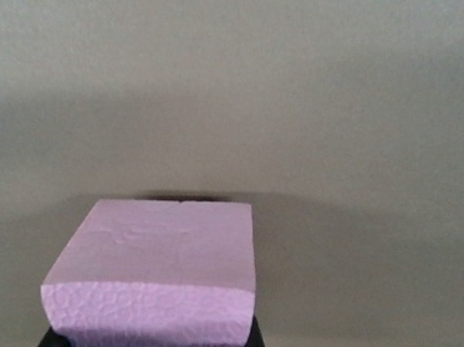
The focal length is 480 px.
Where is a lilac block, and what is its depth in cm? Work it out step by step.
Pixel: (148, 290)
Opposite edges: (52, 325), (247, 332)
Size in pixels = √((247 − 52)² + (332 − 325)²) = 195 px
True size ≈ 5.6 cm
Depth = focal length × true size / size in pixels = 480 × 5.6 / 195 = 13.8 cm
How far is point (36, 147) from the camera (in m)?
0.21
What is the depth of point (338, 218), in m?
0.20
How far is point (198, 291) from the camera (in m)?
0.13
